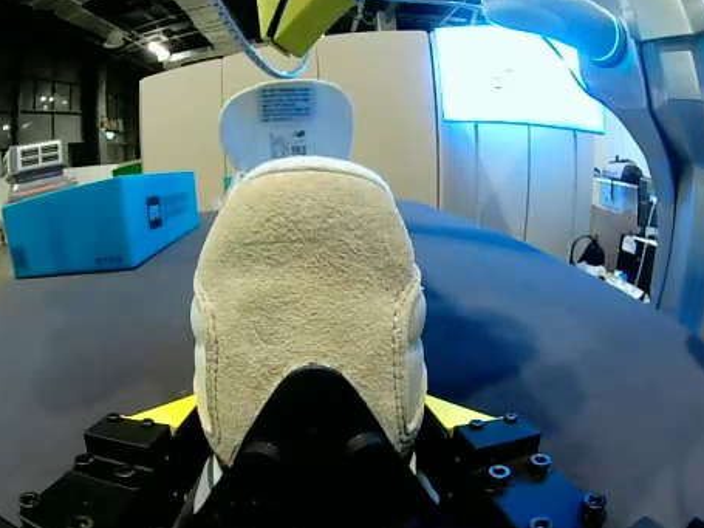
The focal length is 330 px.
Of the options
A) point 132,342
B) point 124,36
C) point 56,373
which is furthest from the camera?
point 124,36

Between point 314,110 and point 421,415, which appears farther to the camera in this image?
point 314,110

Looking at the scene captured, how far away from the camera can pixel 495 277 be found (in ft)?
1.181

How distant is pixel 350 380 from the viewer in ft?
0.265

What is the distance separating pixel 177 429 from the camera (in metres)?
0.075

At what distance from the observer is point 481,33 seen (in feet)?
5.111

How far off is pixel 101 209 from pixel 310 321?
1.517 feet

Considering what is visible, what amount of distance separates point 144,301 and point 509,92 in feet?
6.757

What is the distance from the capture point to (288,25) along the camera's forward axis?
0.105 meters

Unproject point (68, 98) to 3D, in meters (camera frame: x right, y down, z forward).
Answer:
(-4.976, -3.122, 3.653)

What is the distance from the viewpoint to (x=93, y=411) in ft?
0.442

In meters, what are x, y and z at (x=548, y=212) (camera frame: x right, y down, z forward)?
(1.656, -0.431, 2.365)

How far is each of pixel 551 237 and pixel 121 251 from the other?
290.4 cm

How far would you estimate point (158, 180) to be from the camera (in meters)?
0.501

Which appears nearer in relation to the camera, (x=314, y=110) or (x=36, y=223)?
(x=314, y=110)

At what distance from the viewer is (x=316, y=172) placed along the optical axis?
91mm

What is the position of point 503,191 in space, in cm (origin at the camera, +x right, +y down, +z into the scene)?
(119.0, -56.5, 231.7)

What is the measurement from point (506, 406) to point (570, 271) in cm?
31.7

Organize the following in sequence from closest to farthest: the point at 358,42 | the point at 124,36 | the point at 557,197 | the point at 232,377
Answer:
the point at 232,377 → the point at 358,42 → the point at 557,197 → the point at 124,36

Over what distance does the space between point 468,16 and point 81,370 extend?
18.219 feet

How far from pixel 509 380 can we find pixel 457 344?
53 mm

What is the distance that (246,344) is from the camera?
0.268 feet

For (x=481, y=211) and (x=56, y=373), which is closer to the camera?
(x=56, y=373)
